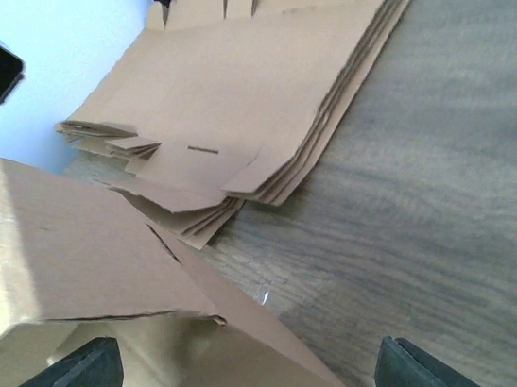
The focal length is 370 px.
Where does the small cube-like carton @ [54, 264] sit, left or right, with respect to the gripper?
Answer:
Left.
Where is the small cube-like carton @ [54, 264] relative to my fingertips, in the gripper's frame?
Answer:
Left: 0.050 m, up: 0.023 m and forward: 0.008 m.
